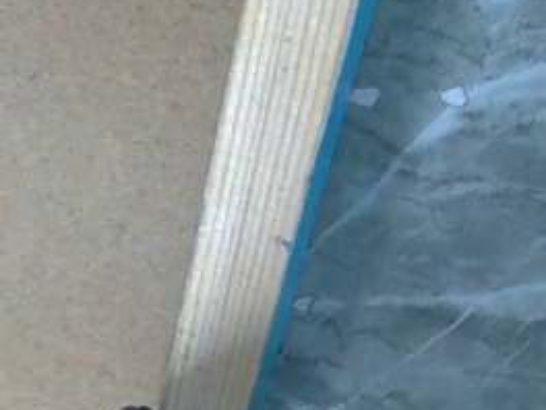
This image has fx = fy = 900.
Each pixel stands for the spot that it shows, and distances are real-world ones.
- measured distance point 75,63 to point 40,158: 0.017 metres
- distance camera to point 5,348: 0.158 metres
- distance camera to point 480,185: 0.140 metres
